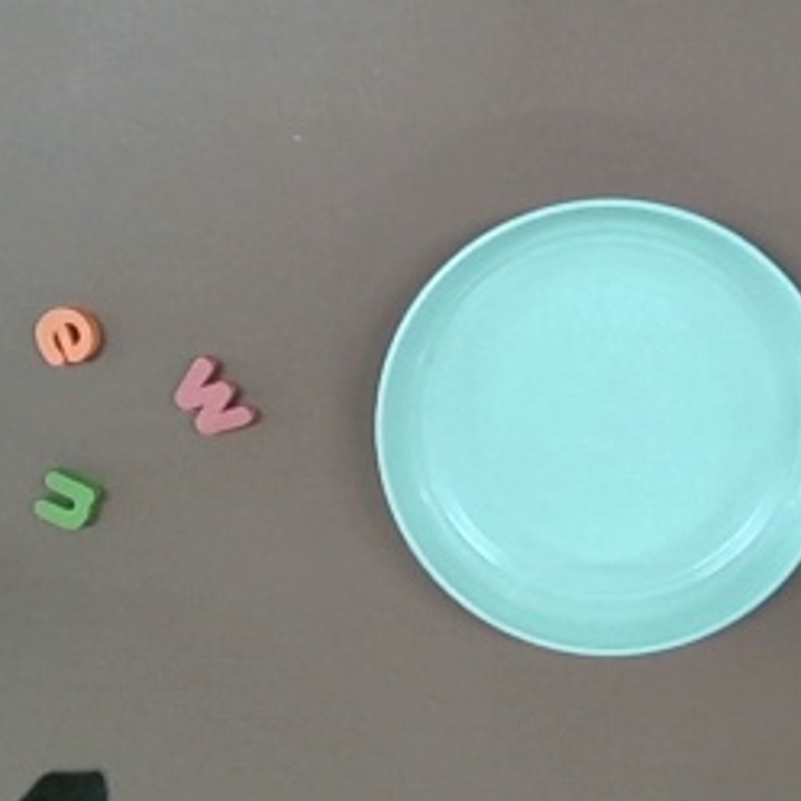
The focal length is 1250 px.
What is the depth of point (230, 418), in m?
0.557
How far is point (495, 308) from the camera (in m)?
0.541
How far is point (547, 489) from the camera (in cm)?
55.5
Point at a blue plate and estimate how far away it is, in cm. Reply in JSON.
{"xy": [608, 405], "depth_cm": 54.7}
